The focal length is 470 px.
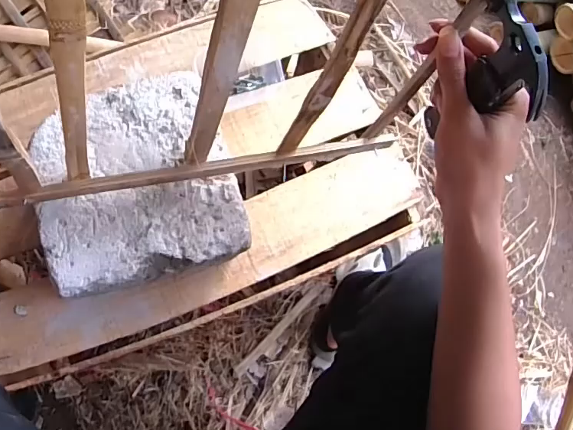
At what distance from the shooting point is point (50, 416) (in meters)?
0.71

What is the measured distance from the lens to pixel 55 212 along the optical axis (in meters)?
0.39

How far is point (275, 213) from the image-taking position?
0.55 metres

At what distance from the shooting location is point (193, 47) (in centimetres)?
57.1

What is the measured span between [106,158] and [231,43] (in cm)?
22.8

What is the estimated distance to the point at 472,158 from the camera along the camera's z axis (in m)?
0.30

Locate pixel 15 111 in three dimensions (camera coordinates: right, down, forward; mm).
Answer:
(-330, -130, 502)

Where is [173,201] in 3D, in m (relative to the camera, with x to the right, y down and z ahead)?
(-0.104, -0.013, 0.426)

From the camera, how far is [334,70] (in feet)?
0.98

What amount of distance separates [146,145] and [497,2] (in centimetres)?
33.3

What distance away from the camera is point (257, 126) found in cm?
57.5

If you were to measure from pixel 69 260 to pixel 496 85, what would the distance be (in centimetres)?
37.0

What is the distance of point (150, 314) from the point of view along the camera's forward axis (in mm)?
483

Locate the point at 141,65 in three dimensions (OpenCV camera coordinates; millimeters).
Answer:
(-177, -191, 556)

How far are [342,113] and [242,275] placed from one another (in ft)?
0.87

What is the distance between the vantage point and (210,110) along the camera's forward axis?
1.063ft
